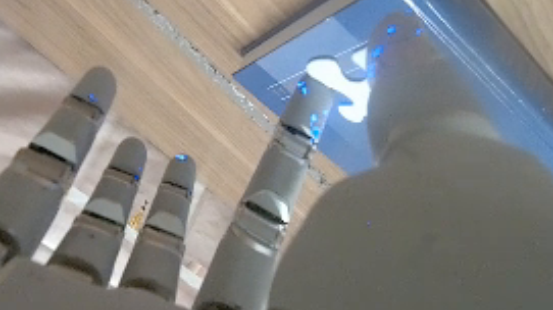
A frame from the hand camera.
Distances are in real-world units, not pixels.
Question: How much distance lies between pixel <260, 115> and pixel <172, 74>, point to point? Tell me briefly.
Answer: approx 93 mm

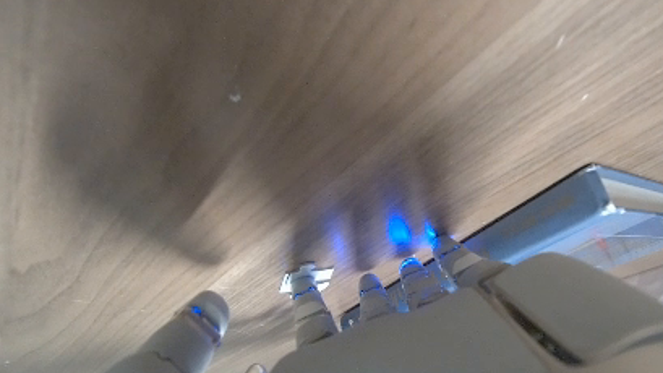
Question: How much distance lies between pixel <485, 62> and pixel <535, 227>, point to point? Tell me briefly.
Answer: approx 111 mm

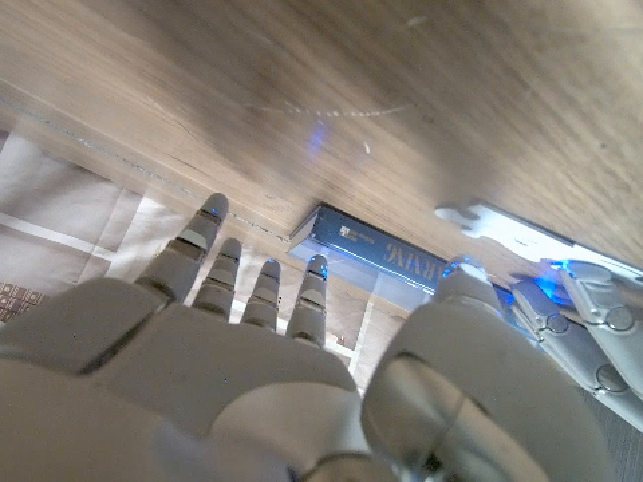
Question: How much distance lies between pixel <27, 95> and pixel <267, 39>, point to point? Tell me briefly.
Answer: approx 277 mm

